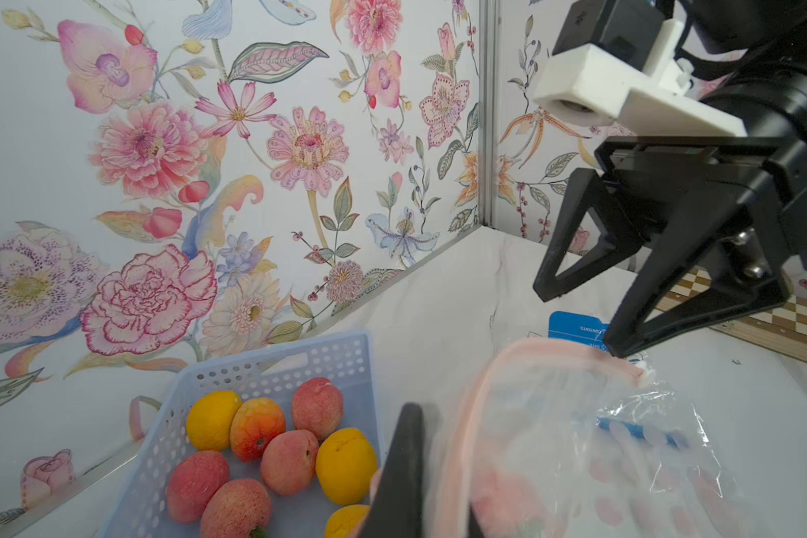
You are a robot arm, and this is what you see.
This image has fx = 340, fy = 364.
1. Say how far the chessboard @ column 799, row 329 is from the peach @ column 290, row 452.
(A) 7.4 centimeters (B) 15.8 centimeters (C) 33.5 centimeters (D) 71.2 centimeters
(D)
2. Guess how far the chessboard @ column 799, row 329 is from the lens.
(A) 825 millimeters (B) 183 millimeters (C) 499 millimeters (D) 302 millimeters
(C)
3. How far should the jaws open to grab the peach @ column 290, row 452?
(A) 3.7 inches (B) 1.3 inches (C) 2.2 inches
(C)
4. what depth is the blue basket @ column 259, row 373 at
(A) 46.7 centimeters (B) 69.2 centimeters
(A)
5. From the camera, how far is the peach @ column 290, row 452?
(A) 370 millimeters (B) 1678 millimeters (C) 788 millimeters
(A)
